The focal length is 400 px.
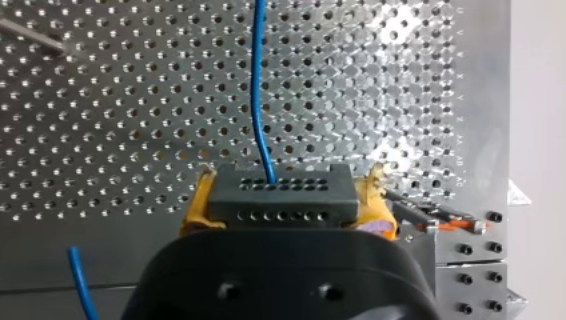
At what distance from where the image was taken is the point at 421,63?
37.3 cm

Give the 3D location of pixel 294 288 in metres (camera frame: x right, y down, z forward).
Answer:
(0.002, 0.023, 0.074)

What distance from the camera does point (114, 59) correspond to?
359 millimetres

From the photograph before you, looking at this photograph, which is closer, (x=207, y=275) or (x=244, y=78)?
(x=207, y=275)

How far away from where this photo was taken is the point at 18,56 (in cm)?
35.3

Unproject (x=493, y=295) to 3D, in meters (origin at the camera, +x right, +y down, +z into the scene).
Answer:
(0.210, 0.130, 0.398)

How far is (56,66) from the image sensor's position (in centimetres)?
35.6

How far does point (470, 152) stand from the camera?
384 millimetres

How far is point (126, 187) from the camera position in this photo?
0.371 m

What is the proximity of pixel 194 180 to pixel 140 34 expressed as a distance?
0.459ft

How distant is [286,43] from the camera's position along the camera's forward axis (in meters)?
0.368

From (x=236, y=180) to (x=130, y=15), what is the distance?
0.969 ft

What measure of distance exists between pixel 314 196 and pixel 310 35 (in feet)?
0.924

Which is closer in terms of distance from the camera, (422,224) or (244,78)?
(422,224)

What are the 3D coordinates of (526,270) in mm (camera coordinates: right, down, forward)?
(267, 114, 436)

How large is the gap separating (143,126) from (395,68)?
0.783ft

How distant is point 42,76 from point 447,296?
17.01 inches

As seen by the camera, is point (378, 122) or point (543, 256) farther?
point (543, 256)

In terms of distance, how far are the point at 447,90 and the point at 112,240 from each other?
0.344m

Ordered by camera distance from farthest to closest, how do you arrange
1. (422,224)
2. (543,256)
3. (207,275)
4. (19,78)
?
(543,256) → (19,78) → (422,224) → (207,275)

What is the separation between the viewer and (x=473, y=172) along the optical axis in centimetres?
38.6

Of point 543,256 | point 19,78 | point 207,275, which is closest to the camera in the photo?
point 207,275

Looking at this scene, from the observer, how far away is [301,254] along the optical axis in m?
0.081
